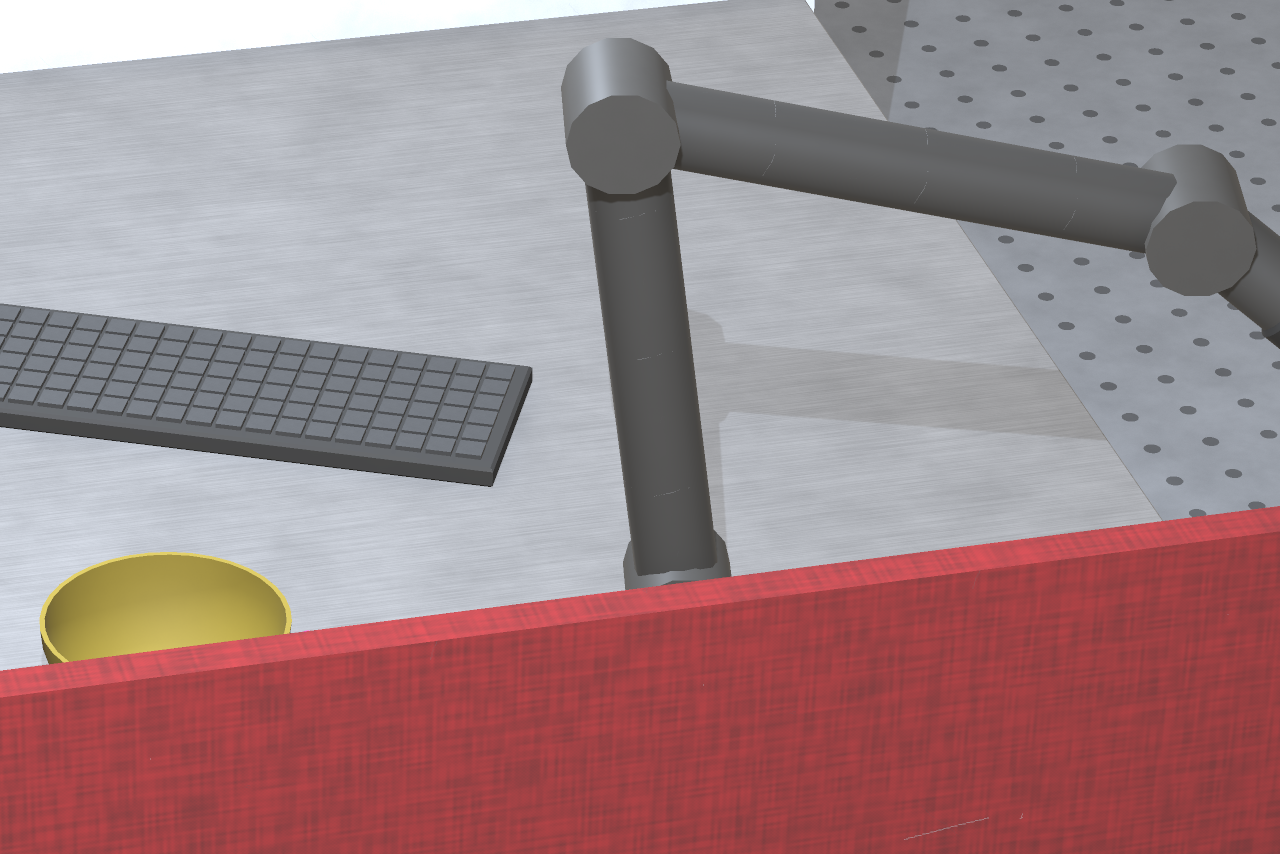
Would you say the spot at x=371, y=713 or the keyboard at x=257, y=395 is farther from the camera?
the keyboard at x=257, y=395
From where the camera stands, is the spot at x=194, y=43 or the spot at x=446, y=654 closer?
the spot at x=446, y=654
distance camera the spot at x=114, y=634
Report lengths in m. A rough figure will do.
3.2 m
